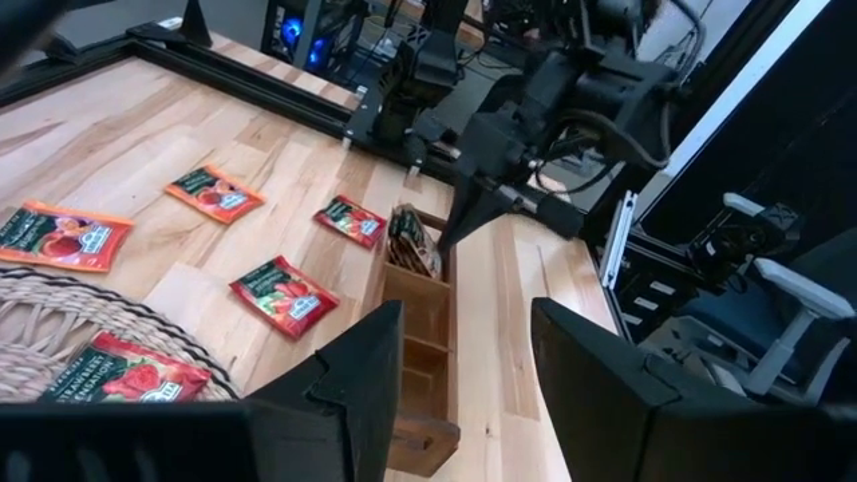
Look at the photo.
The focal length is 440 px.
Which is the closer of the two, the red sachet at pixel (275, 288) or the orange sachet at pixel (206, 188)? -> That would be the red sachet.
